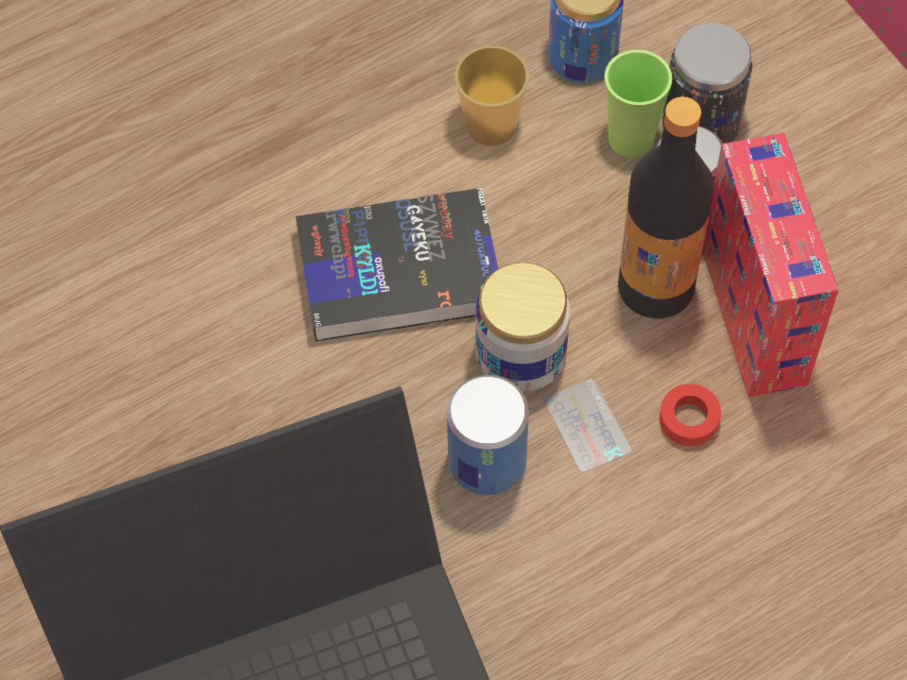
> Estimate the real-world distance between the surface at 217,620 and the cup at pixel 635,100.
68 cm.
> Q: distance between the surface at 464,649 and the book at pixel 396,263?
40 cm.
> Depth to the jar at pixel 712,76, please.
194 cm.
